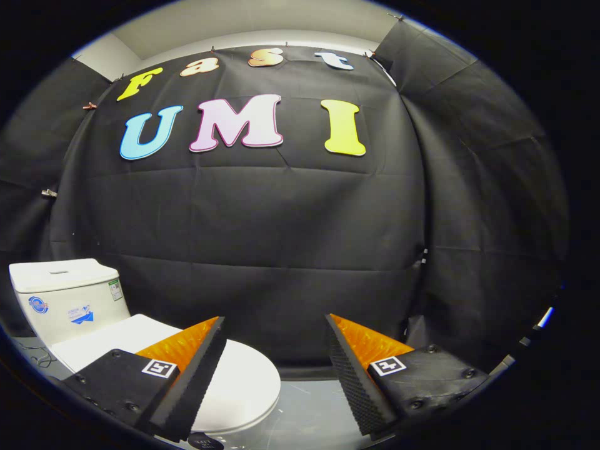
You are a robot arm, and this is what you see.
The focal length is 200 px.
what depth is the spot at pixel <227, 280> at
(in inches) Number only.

24.6

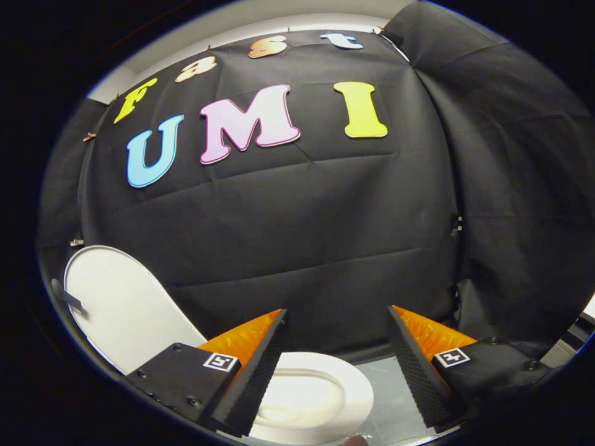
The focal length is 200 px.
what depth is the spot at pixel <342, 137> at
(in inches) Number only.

24.1

